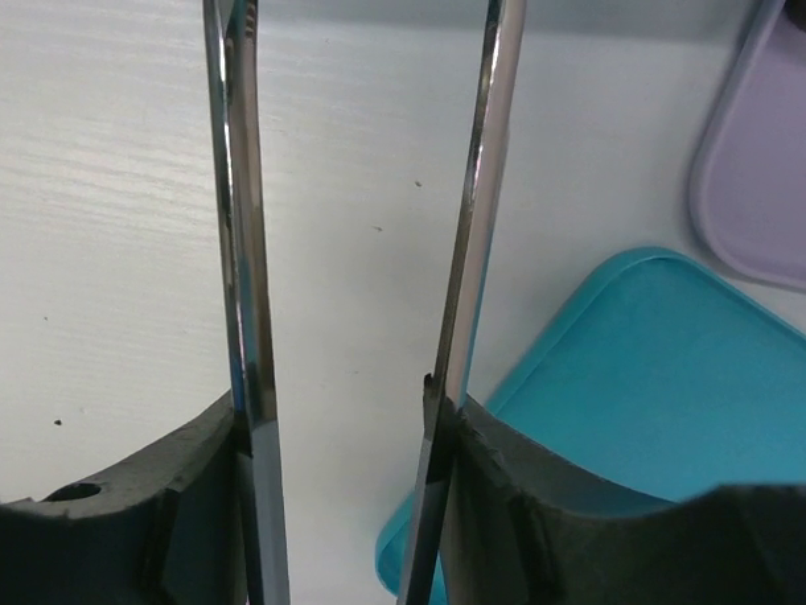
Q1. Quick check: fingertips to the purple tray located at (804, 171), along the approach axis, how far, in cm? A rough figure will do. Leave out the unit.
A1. 8

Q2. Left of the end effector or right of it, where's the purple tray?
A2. right

